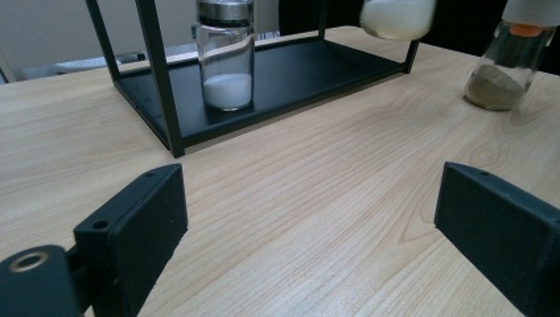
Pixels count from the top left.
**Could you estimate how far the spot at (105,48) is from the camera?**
The spot at (105,48) sits about 0.351 m away.

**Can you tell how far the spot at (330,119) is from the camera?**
Somewhere near 0.339 m.

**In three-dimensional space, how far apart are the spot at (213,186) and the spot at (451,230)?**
Straight line: 0.182 m.

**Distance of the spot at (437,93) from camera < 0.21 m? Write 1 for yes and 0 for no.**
0

